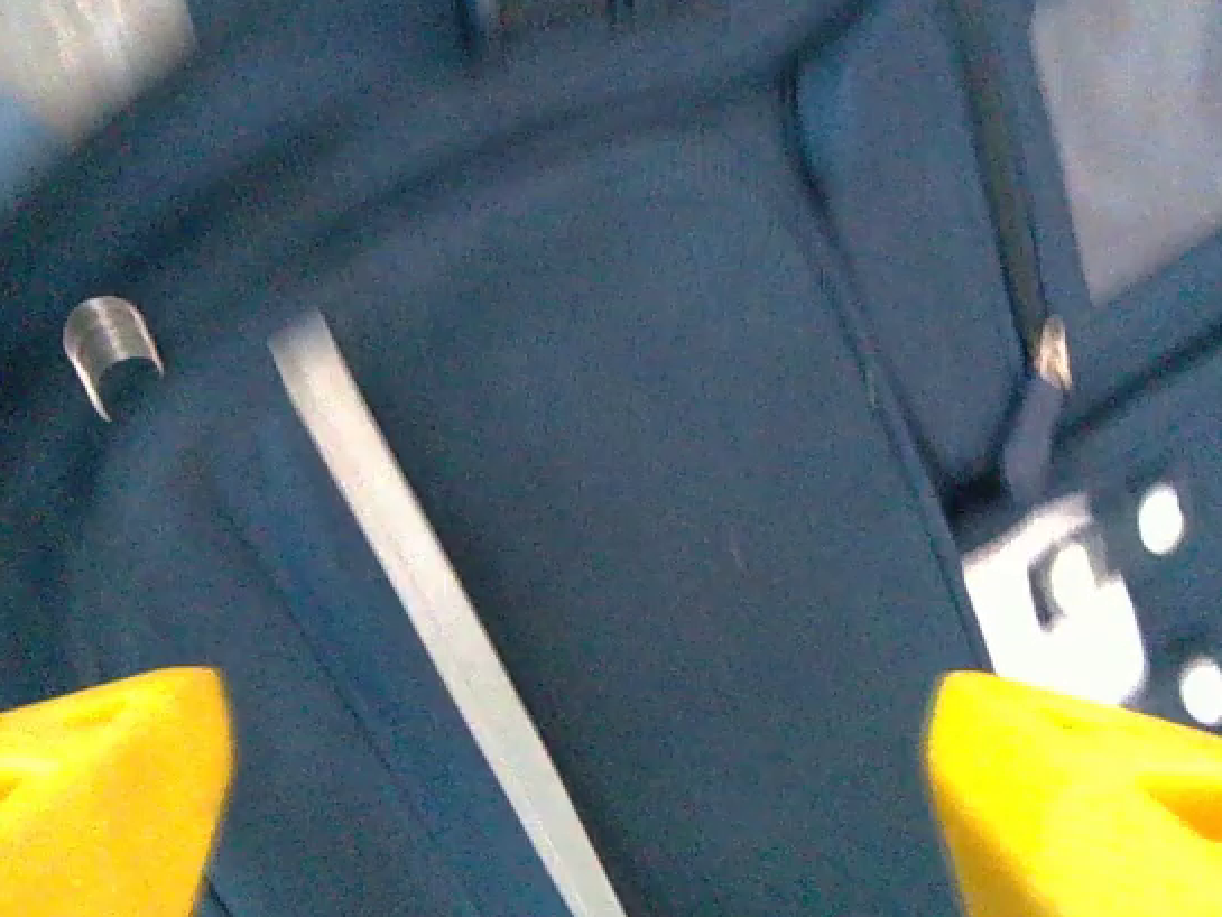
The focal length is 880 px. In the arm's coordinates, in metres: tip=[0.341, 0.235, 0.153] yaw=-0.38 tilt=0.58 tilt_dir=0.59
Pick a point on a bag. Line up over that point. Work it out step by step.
Bag: pixel (691, 395)
Going straight down, the gripper lands at: (446, 580)
Gap right in the image ≈ 0.051 m
Gap up in the image ≈ 0.033 m
Image right, in the arm's axes = (cos(yaw), sin(yaw)) = (cos(-0.38), sin(-0.38)) = (0.929, -0.371)
Image up, in the arm's axes = (-sin(yaw), cos(yaw)) = (0.371, 0.929)
Move = gap right · image right + gap up · image up = 0.051 · (0.929, -0.371) + 0.033 · (0.371, 0.929) = (0.060, 0.012) m
Target = tip + move = (0.341, 0.235) + (0.060, 0.012) = (0.401, 0.247) m
Distance to move = √(0.060² + 0.012²) = 0.061 m
Lined up before the move (within 0.02 m)? 0.061 ≥ 0.02, so no
